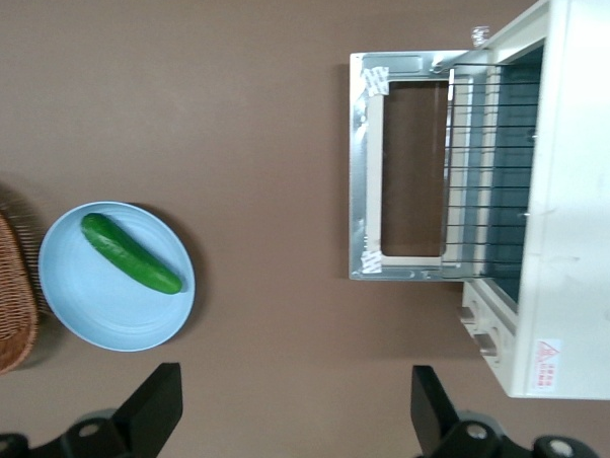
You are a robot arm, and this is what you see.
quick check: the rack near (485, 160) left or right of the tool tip right
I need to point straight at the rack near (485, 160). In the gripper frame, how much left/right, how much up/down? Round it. right: 20 centimeters, up: 10 centimeters
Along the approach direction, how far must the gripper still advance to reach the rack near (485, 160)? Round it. 34 centimeters
